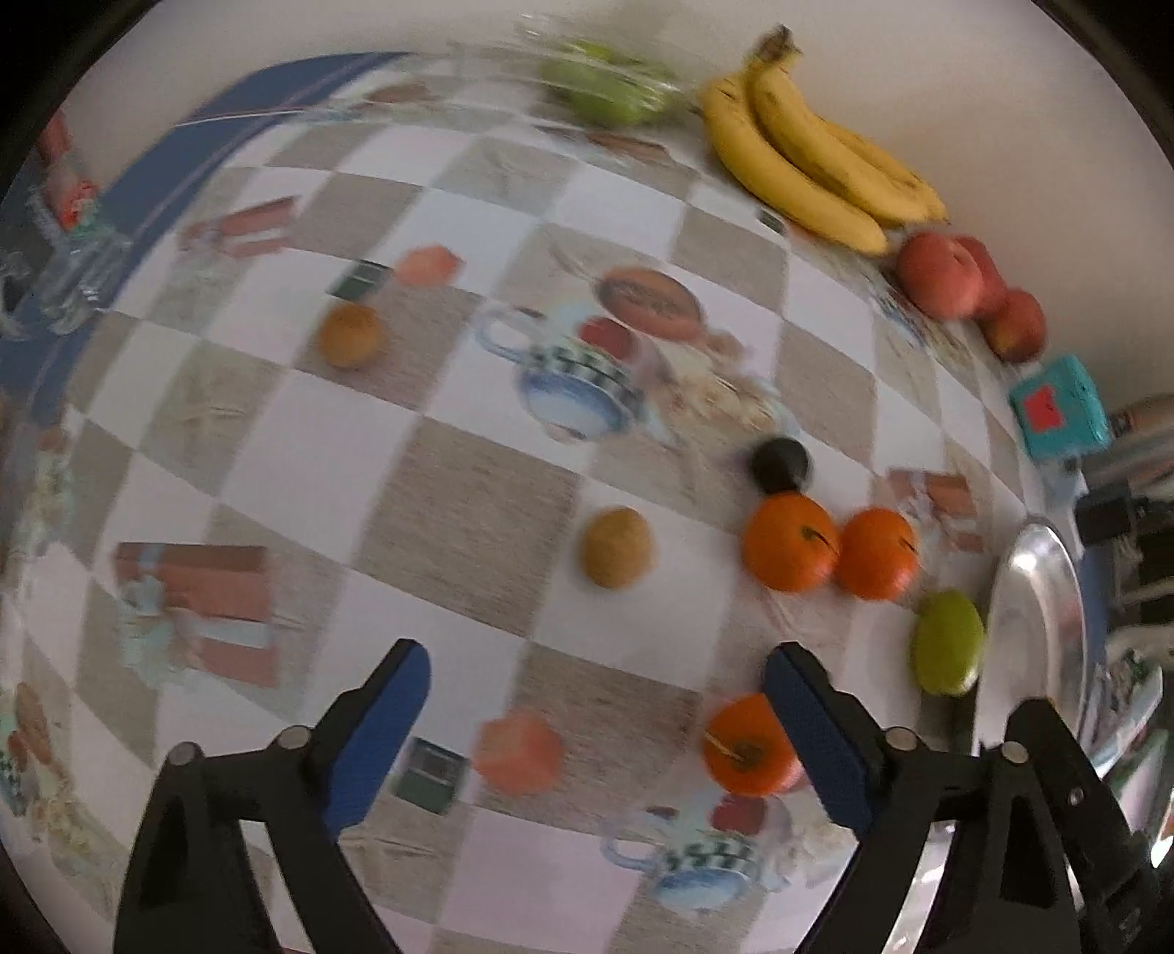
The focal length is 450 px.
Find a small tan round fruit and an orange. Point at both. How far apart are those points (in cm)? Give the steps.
Small tan round fruit: at (617, 551), depth: about 14.0 cm
Orange: at (789, 538), depth: about 14.7 cm
Difference in the image plane: about 6.1 cm
Depth difference = 14.7 - 14.0 = 0.7 cm
Straight-line distance = sqrt(difference in the image plane^2 + depth difference^2) = sqrt(6.1^2 + 0.7^2) = 6.1 cm
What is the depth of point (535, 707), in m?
0.140
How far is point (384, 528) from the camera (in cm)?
14.4
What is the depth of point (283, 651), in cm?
12.4
